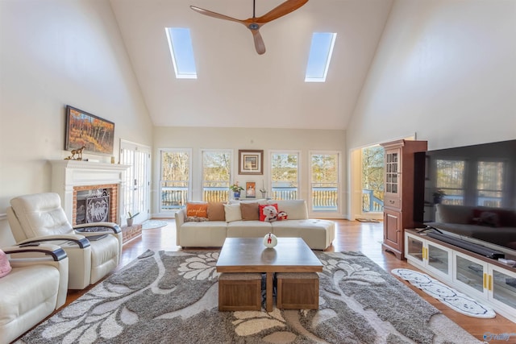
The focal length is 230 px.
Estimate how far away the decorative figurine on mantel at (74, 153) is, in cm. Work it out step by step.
Opposite edges: (64, 159), (85, 146)
Actual size ≈ 38.8 cm
Apparent size = √((85 − 64)² + (159 − 146)²) = 25 px
Distance from the camera = focal length × actual size ÷ apparent size = 230 × 38.8 ÷ 25 = 357.0 cm
